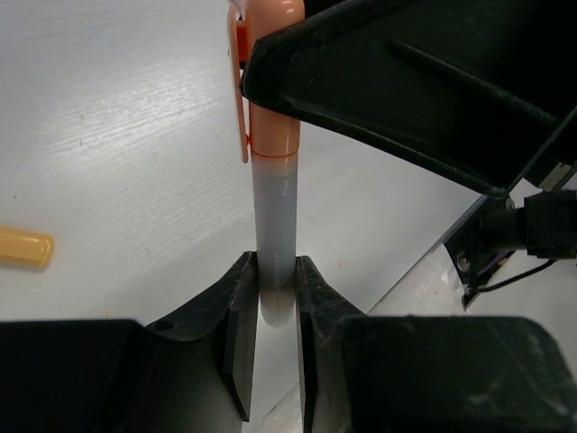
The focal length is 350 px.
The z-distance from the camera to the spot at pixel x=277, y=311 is 138 mm.
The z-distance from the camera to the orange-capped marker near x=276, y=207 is 115 mm.
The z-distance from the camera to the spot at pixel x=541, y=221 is 441 mm.
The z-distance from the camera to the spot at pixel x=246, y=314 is 83 mm.
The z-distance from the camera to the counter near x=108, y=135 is 283 mm.
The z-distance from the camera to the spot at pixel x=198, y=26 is 335 mm.
